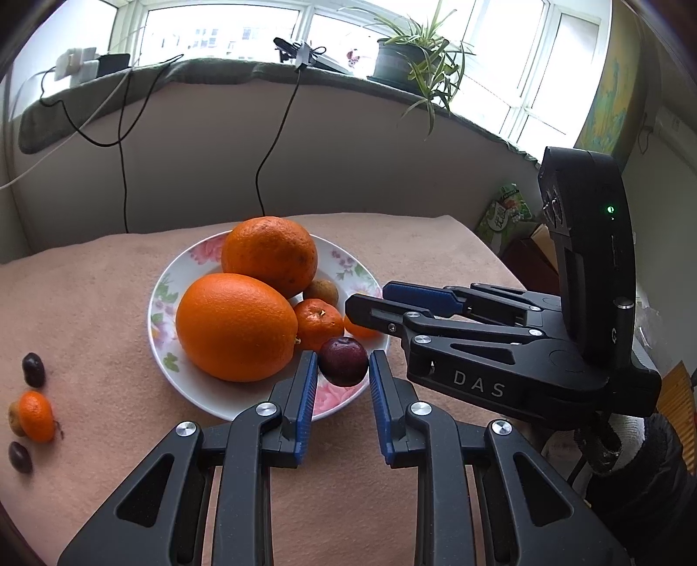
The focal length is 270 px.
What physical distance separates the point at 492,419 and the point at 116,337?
0.316m

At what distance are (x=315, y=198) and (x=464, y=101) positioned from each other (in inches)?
58.72

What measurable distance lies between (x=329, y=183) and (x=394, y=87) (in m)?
0.243

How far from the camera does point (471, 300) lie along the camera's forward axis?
16.1 centimetres

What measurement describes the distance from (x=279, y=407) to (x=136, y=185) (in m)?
0.419

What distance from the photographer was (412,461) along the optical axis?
0.067 metres

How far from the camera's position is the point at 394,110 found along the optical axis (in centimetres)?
40.7

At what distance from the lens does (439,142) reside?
495 millimetres

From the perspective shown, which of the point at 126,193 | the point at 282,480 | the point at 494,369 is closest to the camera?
the point at 494,369

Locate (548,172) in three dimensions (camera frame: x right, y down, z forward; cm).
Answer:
(9.7, -5.5, 9.0)

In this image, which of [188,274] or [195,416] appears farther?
[188,274]

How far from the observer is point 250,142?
0.347m

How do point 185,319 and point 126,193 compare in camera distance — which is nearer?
point 185,319

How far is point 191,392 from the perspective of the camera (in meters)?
0.126

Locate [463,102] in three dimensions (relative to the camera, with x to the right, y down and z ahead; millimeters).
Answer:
(744, -1161, 1240)

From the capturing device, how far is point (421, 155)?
0.504 m

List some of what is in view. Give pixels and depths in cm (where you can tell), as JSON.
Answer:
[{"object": "dark plum", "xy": [343, 360], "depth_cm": 11.8}, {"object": "little orange fruit", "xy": [37, 416]}, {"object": "potted plant", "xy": [414, 57]}]

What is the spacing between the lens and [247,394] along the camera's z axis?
14.4cm
